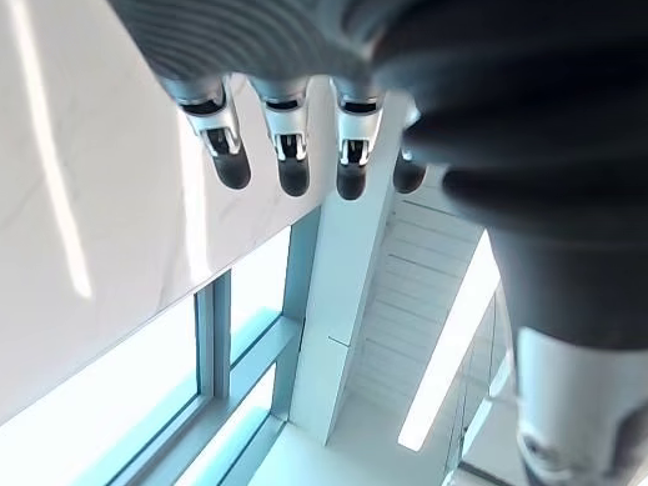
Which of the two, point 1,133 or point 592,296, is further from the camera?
point 1,133

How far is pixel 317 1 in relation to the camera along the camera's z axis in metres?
0.07

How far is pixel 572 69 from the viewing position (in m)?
0.07

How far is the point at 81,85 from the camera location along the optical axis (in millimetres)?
582

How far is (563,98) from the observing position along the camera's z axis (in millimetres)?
73

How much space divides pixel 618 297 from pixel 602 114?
3.5cm

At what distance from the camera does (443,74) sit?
0.224 ft

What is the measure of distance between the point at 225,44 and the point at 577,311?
0.10 m

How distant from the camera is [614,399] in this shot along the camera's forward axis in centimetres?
8.0

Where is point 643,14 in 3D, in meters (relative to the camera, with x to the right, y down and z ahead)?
(0.057, -0.041, 0.063)

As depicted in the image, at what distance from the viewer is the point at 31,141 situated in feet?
1.81

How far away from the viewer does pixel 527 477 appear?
120 mm

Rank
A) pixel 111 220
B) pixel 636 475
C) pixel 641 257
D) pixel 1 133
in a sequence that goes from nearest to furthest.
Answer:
pixel 641 257
pixel 636 475
pixel 1 133
pixel 111 220

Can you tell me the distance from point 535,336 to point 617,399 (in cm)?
2.5

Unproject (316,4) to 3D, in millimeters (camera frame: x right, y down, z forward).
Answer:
(-1, -45, 72)

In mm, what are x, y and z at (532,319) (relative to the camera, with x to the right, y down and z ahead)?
(42, 15, 74)

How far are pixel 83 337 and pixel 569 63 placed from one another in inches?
34.04

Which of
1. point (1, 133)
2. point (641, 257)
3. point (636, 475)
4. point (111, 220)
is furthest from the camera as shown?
point (111, 220)

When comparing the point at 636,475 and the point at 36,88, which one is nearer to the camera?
the point at 636,475

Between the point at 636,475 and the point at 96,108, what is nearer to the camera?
the point at 636,475

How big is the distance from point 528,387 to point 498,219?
5.4cm

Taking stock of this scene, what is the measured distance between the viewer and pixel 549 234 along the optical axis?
0.06 m

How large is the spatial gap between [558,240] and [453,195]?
0.02m
